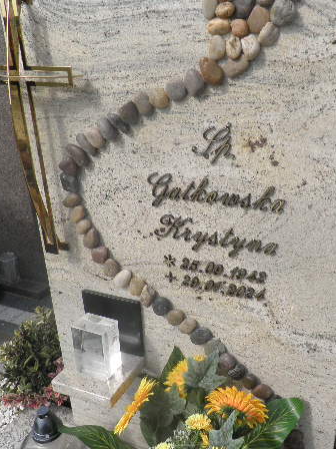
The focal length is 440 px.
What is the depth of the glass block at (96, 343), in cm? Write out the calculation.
Endpoints: (97, 315), (97, 380)
Real span ~ 14.5 cm
Span in pixels = 380 - 315 = 65 px
Distance = focal length * real span / span in pixels = 440 * 14.5 / 65 = 98.2 cm
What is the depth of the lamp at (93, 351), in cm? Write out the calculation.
Endpoints: (97, 315), (97, 380)
Real span ~ 14.5 cm
Span in pixels = 380 - 315 = 65 px
Distance = focal length * real span / span in pixels = 440 * 14.5 / 65 = 98.2 cm
